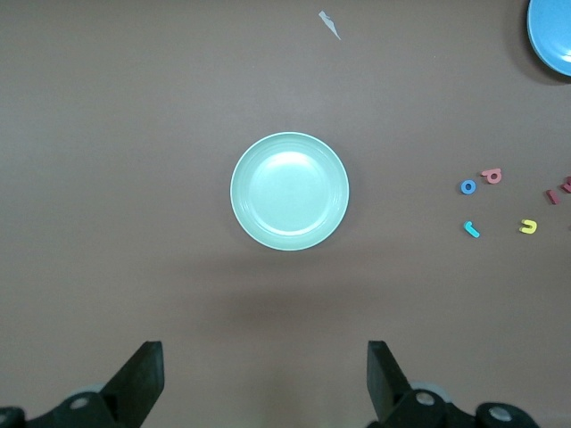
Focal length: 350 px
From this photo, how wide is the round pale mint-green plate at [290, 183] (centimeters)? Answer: Roughly 19.8 cm
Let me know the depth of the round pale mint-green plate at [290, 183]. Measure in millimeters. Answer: Roughly 595 mm
